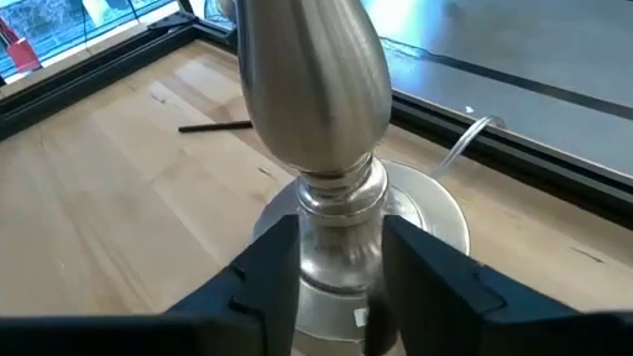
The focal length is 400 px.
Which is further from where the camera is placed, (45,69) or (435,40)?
(435,40)

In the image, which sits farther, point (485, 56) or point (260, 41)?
point (485, 56)

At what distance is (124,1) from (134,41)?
118.07 inches

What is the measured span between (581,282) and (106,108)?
49.1cm

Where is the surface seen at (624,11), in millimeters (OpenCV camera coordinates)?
(1620, -875, 2084)

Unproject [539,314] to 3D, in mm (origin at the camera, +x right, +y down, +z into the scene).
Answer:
(33, 20, 60)

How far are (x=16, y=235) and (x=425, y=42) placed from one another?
88.39 inches

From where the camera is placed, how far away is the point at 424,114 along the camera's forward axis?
332mm

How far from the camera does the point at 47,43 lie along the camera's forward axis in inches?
110.26

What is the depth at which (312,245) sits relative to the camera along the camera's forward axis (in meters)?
0.213

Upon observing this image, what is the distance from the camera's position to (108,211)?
1.104 ft

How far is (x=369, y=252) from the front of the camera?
20.3 centimetres

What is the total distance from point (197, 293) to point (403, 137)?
28.8 cm

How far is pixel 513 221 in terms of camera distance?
0.254 metres

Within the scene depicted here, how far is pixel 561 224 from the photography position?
24.6 centimetres

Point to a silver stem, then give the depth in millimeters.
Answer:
(314, 62), 134 millimeters

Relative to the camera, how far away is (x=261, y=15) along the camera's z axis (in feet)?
0.421

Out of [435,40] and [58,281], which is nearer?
[58,281]
